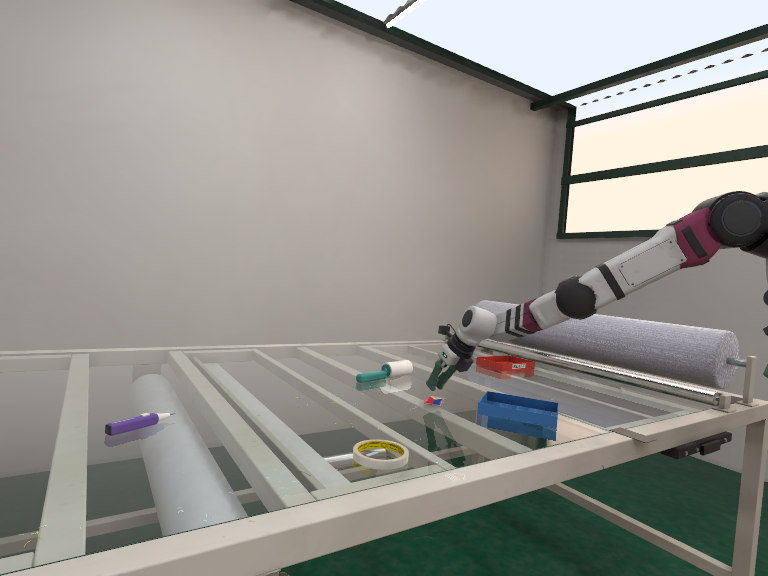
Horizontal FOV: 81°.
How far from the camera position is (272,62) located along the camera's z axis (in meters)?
2.69

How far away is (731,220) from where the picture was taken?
780mm

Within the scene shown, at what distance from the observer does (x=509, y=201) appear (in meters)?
3.88

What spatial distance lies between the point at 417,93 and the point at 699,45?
1.81 m

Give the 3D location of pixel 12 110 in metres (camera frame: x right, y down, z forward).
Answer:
(-1.702, -0.813, 2.063)

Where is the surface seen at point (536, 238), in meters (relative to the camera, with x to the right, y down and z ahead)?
(1.389, -0.451, 4.103)

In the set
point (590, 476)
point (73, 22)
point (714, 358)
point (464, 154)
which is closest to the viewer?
point (714, 358)

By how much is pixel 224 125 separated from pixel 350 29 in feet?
3.62

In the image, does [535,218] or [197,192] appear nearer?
[197,192]

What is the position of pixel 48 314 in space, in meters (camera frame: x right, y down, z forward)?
(-1.630, 0.129, 2.188)

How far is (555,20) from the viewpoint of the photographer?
8.871 ft

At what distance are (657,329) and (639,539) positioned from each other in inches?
43.02

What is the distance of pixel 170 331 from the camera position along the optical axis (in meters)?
2.49

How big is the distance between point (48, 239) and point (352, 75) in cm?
200.6

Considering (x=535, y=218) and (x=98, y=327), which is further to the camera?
(x=535, y=218)

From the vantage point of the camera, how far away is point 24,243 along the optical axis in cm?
212.0

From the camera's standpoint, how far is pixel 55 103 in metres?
2.15

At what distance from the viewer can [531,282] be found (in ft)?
13.47

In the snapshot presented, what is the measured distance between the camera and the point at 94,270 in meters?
2.28

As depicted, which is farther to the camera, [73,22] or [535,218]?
[535,218]

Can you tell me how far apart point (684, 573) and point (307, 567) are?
1.49 m

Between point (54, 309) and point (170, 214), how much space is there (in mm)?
720

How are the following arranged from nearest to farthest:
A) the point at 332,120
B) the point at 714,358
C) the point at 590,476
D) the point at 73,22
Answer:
the point at 714,358
the point at 73,22
the point at 590,476
the point at 332,120
